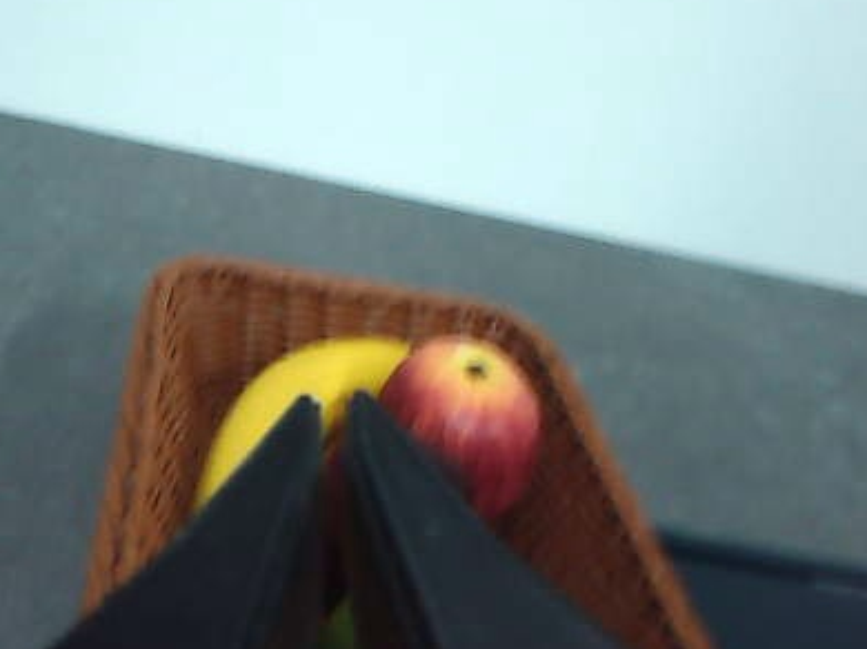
The banana at (325,370) lies ahead of the gripper tips, along the gripper axis, by 27.5 centimeters.
The wicker basket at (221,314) lies ahead of the gripper tips, along the gripper axis, by 32.1 centimeters.
The left/right gap between the gripper fingers and the banana at (325,370) measures 0.5 centimeters to the left.
Laterally, the wicker basket lies away from the gripper tips by 5.5 centimeters to the left.
